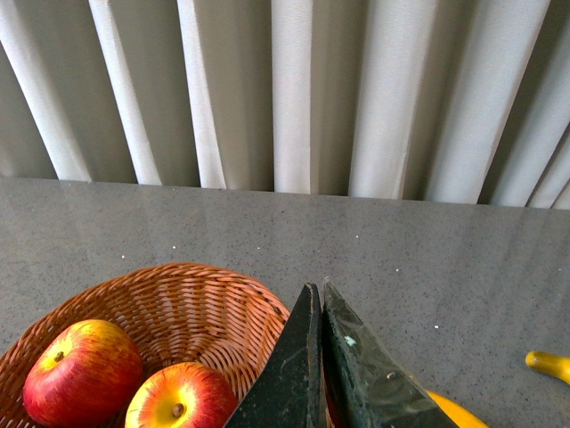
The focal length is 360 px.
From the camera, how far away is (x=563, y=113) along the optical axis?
1.574 feet

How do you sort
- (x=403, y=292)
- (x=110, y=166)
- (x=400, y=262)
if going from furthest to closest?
(x=110, y=166) > (x=400, y=262) > (x=403, y=292)

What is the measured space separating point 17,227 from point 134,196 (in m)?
0.173

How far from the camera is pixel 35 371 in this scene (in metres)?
0.251

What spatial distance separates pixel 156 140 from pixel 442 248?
0.475m

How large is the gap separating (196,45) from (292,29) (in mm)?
128

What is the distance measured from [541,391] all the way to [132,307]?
0.383 m

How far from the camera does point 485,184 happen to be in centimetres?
59.4

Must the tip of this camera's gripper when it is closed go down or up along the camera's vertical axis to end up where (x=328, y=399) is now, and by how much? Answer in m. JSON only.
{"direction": "down", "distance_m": 0.024}

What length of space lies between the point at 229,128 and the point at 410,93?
26.9cm

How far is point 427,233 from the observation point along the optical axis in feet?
1.705

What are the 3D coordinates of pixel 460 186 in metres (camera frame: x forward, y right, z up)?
(0.569, 0.283, 0.051)

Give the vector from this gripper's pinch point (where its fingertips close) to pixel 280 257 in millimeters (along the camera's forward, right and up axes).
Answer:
(369, -15, -30)

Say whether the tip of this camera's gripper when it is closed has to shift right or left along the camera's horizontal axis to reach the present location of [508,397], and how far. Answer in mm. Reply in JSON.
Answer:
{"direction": "right", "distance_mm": 191}

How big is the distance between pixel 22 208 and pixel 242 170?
1.194ft

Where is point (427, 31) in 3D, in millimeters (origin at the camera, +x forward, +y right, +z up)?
(435, 177, 231)

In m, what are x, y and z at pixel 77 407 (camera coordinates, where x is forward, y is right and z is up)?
(0.236, -0.139, -0.127)

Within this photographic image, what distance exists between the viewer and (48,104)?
55.6 centimetres

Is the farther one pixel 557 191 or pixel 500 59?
pixel 557 191

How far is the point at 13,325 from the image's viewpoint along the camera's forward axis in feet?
1.228

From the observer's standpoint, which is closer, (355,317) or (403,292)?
(355,317)

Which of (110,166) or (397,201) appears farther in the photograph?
(110,166)

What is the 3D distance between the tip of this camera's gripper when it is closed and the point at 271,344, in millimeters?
206

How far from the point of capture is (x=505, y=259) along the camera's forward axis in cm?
47.1

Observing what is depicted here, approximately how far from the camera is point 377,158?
552 mm

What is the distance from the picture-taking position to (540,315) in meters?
0.391

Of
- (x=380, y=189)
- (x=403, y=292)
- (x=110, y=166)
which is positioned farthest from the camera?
(x=110, y=166)
